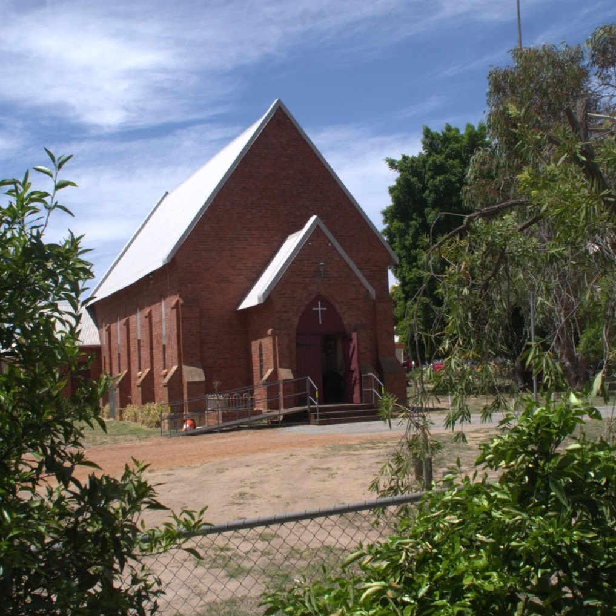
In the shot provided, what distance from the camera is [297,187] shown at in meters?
29.7

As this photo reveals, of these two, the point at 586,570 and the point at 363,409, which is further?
the point at 363,409

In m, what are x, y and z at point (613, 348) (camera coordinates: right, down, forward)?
(2.34, 0.31, 5.79)

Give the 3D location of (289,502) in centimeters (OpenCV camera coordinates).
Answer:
(-27, 280, 1086)

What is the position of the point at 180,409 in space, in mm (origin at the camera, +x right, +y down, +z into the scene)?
(-4530, 3596, 26750)

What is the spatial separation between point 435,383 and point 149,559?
3.88 m

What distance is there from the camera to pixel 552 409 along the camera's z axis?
11.5 feet

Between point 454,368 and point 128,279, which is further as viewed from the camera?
point 128,279

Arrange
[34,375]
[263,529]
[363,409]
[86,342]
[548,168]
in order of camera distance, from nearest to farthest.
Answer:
[34,375], [548,168], [263,529], [363,409], [86,342]

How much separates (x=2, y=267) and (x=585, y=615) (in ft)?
9.18

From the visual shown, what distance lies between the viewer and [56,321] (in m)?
3.21

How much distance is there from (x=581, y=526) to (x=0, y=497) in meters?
2.36

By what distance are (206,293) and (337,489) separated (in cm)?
1690

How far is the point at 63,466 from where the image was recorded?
302 centimetres

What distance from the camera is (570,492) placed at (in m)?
3.32

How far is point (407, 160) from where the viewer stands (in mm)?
44219

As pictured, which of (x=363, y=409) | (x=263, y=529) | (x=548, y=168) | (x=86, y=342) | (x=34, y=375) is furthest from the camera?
(x=86, y=342)

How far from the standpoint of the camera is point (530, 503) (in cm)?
334

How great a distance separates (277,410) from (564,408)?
22.3m

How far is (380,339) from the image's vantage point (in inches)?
1118

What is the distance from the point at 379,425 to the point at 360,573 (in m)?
16.2

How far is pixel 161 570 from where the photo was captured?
777 centimetres

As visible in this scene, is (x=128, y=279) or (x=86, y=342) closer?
(x=128, y=279)
